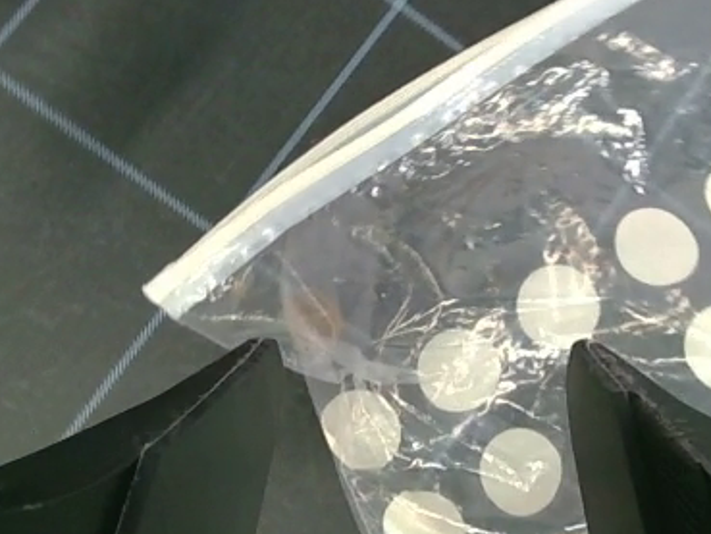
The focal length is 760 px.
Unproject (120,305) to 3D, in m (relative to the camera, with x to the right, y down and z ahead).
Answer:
(-0.081, 0.013, 0.271)

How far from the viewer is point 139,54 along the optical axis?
279 millimetres

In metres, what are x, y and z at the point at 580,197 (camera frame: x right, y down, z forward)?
(0.081, -0.025, 0.265)

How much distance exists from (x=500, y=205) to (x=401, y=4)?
8.4 centimetres

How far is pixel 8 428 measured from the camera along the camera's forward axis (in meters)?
0.268

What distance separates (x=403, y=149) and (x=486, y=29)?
2.28 inches

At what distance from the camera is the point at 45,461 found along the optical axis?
86mm

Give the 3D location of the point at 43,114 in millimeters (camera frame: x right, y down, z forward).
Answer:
(-109, -54, 278)

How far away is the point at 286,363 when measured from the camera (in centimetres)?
26.6

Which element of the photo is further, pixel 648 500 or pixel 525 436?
pixel 525 436

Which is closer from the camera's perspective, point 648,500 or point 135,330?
point 648,500

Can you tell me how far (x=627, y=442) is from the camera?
4.08 inches

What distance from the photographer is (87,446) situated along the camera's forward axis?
0.300 ft

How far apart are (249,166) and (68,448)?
0.193 m

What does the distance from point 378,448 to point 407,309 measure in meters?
0.049

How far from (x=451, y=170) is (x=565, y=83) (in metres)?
0.053

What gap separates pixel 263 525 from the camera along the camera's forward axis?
264 mm

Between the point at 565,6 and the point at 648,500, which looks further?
the point at 565,6

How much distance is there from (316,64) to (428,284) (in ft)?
0.296

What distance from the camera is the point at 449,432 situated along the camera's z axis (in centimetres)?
26.0

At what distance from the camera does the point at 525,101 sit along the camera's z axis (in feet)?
0.883
